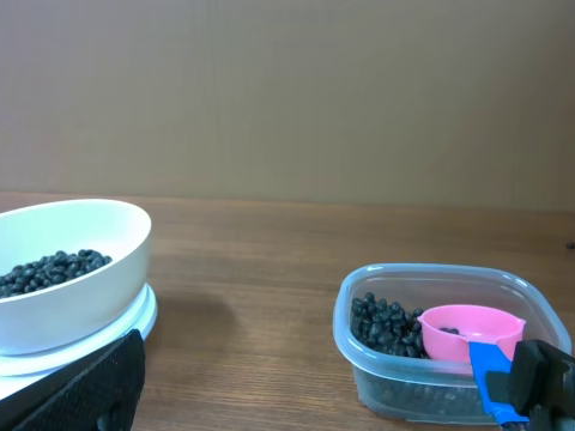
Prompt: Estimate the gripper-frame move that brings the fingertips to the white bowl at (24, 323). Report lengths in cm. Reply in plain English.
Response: Shift 20.7 cm to the left, 10.2 cm down and 13.0 cm forward.

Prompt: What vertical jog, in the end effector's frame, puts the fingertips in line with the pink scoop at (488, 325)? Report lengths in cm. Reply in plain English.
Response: The up/down move of the end effector in its own frame that lines it up with the pink scoop at (488, 325) is 14.1 cm down.

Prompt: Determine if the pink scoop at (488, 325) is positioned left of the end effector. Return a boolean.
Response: False

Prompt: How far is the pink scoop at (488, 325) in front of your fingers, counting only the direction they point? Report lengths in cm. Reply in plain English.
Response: 17.9 cm.

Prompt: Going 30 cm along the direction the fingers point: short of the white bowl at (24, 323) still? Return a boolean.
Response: False

